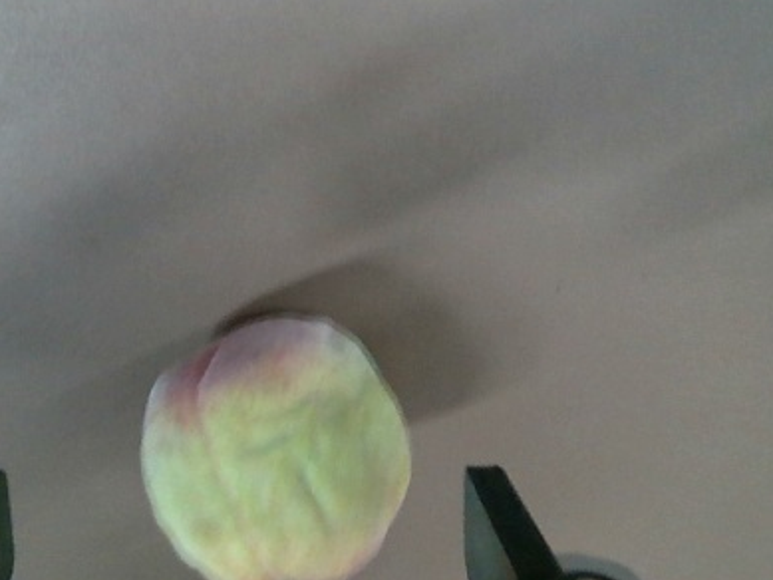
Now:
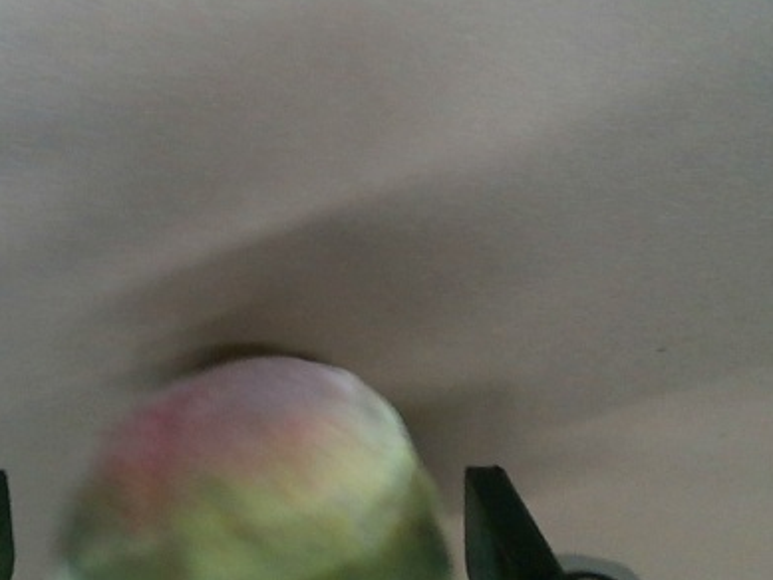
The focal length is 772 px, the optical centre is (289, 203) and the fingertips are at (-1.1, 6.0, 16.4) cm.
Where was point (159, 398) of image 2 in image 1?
[197, 352]
